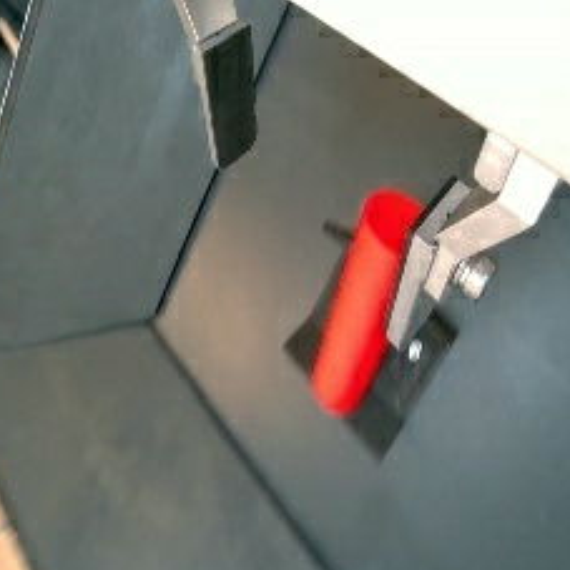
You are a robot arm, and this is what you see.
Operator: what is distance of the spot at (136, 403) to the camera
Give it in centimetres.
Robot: 46.2 centimetres
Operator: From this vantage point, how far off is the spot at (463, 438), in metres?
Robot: 0.338 metres
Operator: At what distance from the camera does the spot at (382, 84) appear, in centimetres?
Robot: 37.4 centimetres
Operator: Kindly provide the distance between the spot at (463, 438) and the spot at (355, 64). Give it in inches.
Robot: 11.1 inches
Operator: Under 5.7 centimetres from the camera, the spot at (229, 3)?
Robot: No
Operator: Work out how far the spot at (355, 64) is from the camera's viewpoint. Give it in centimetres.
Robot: 38.7 centimetres
